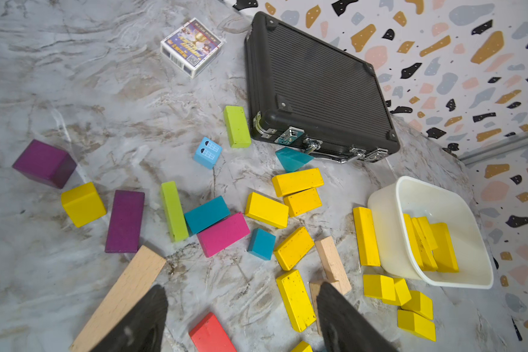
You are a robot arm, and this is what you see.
For the TCP to aim directly at the yellow bar near (296, 300), the required in-plane correction is 6.8 centimetres right and 15.5 centimetres down.
For the TCP to aim directly at the red block near (210, 334), the required in-plane correction is 3.3 centimetres left and 13.7 centimetres down.
Only counting the approach direction, the yellow bar near (296, 300) is forward of the fingertip plane by 10.0 centimetres.
